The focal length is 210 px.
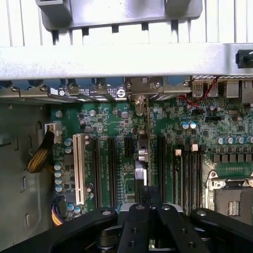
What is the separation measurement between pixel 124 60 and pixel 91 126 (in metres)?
0.165

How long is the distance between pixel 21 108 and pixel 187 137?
191 mm

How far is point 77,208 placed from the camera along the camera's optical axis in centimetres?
26.3

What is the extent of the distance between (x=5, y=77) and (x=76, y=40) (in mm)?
190

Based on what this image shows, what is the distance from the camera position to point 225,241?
9.1 centimetres

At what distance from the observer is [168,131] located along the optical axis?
26.0 cm

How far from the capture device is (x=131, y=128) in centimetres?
26.1

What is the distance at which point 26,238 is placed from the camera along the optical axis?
0.206 metres

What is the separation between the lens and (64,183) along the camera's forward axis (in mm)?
263

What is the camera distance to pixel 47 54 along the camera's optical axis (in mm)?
105

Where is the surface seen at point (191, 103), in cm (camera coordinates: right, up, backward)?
(7.8, 2.8, -24.8)

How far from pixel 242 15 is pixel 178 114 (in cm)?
16.2

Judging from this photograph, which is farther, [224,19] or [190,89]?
[224,19]

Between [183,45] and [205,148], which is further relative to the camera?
[205,148]

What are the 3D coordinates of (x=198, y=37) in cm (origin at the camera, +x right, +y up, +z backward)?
(9.7, 11.9, -27.4)

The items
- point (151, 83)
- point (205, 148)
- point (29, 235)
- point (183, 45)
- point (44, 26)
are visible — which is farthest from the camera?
point (44, 26)

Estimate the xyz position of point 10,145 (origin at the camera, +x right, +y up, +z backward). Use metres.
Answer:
(-0.103, -0.017, -0.187)

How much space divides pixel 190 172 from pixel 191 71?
183mm

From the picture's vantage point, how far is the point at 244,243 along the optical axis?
8.3 cm

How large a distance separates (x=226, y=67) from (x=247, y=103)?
0.179 meters

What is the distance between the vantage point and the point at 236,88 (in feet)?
0.748

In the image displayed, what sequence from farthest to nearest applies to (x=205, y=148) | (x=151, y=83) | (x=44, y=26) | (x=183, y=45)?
(x=44, y=26), (x=205, y=148), (x=151, y=83), (x=183, y=45)

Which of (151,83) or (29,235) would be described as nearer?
(151,83)
